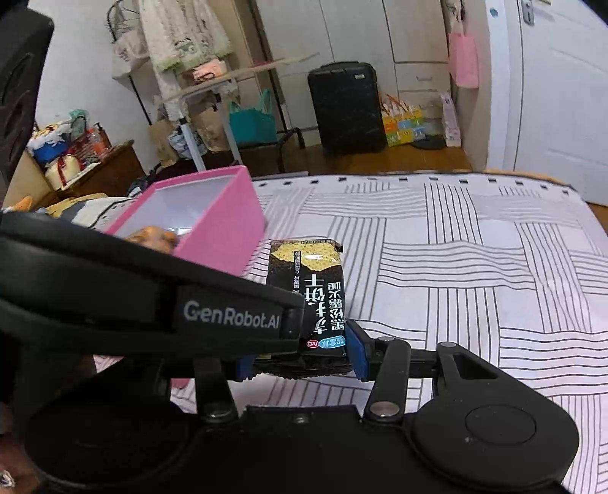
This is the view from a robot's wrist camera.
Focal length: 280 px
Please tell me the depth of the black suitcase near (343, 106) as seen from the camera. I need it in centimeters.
About 133 cm
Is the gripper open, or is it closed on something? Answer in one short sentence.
The gripper is closed on a packaged item.
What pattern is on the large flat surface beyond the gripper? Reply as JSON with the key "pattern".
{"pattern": "blocks of dark lines running in different directions on white"}
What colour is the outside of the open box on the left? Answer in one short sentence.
The outside of the open box is pink.
